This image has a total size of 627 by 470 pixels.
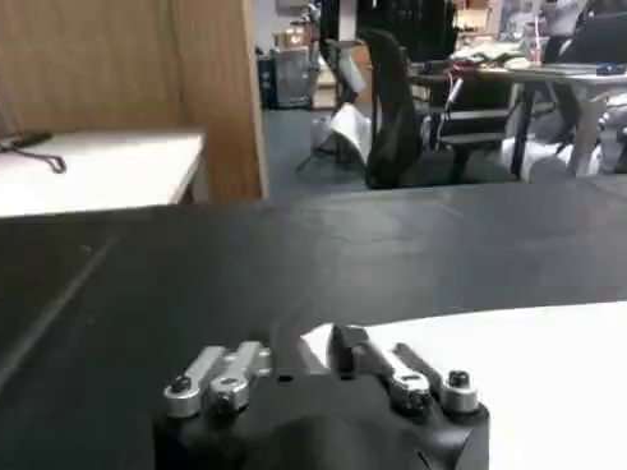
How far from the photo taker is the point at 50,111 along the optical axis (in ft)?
3.786

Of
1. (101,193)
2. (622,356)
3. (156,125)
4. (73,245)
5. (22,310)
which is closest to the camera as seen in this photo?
(622,356)

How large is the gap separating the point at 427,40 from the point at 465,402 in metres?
2.463

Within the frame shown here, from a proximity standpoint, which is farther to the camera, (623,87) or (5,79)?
(623,87)

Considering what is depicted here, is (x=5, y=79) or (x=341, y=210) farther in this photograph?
(x=5, y=79)

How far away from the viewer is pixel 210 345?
286mm

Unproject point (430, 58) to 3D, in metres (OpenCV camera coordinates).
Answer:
(0.640, -0.969, 2.347)

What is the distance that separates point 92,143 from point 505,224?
89.5cm

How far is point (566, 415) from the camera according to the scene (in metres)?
0.225

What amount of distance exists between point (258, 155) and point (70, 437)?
2.661ft

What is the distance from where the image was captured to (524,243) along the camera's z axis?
0.400 m

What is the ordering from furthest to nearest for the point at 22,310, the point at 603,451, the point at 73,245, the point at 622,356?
the point at 73,245 > the point at 22,310 > the point at 622,356 > the point at 603,451

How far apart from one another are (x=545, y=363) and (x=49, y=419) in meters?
0.293

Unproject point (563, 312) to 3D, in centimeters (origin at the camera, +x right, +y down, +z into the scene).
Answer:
(17.4, 5.4, 30.4)

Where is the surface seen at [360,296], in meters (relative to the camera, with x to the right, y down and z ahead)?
(0.036, 0.049, 0.333)

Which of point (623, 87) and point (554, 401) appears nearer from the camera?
point (554, 401)

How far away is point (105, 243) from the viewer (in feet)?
1.425

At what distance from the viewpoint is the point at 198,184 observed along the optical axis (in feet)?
3.557

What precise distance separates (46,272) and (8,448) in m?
0.206

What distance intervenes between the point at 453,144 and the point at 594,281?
115.3 cm

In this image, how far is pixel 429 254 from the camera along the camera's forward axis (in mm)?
388

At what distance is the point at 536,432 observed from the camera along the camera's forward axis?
217 millimetres

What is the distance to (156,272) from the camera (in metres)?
0.376
